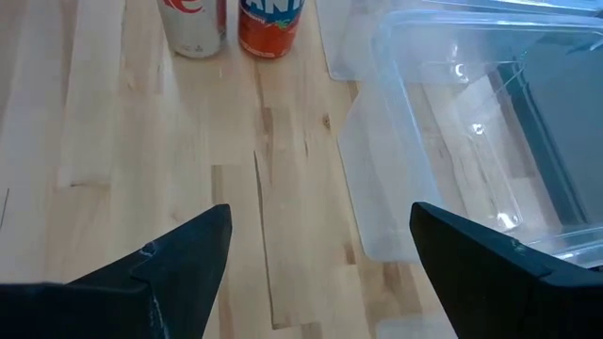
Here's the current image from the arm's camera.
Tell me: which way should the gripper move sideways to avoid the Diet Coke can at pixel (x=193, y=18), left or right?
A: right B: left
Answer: A
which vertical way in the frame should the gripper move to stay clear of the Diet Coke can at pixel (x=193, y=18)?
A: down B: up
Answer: A
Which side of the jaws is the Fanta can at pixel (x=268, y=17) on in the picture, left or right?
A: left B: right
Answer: A
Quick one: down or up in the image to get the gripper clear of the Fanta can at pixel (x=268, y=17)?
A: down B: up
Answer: A
